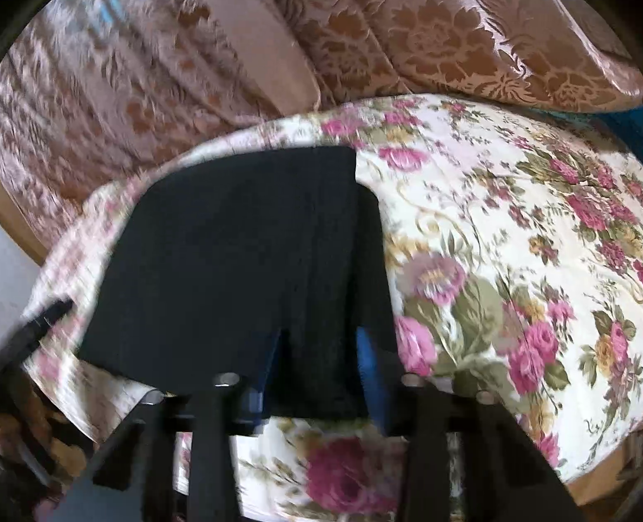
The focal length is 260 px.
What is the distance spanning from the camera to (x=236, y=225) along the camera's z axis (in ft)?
0.564

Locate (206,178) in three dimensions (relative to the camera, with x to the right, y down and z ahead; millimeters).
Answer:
(-105, -77, 208)

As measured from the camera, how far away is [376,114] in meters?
0.362

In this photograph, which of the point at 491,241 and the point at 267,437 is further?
the point at 491,241

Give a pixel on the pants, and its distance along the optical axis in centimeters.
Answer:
[243,257], 15.9 centimeters

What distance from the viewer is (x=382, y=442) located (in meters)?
0.115

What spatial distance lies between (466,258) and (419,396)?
15.7 cm

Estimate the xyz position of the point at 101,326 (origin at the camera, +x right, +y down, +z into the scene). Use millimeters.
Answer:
(-208, 59, 167)

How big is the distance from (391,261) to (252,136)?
14.50 inches

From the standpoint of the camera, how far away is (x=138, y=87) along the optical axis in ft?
1.131

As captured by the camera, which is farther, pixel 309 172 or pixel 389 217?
pixel 389 217

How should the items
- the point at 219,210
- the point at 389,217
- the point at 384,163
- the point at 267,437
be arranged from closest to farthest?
the point at 267,437 < the point at 219,210 < the point at 389,217 < the point at 384,163

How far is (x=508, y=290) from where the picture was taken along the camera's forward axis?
0.157m

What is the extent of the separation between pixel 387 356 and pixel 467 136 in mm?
348

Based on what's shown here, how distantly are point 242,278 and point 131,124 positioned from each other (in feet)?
1.862

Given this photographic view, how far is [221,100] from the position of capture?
15.73 inches

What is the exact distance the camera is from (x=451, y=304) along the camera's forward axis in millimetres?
164

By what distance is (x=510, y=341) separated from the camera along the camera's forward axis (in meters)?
0.133
